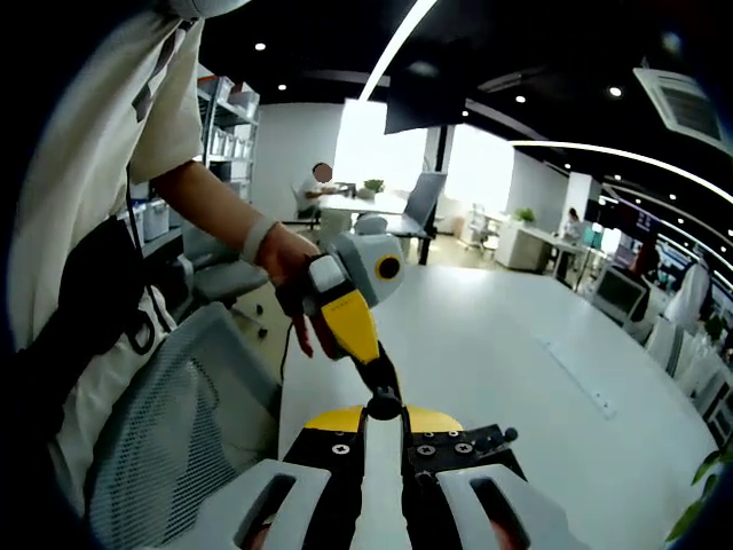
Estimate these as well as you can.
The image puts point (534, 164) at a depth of 4.49 m.
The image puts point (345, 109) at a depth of 3.40 m.
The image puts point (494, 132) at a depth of 4.01 m.
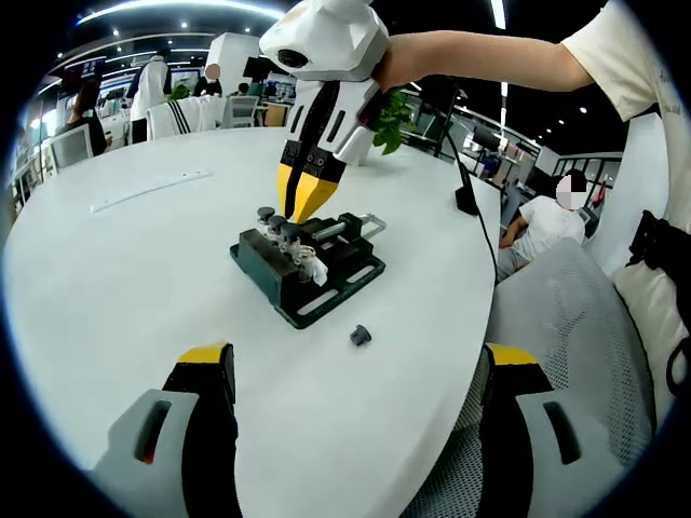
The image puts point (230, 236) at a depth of 0.27 m.
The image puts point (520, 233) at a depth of 1.03 m.
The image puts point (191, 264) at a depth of 0.21 m.
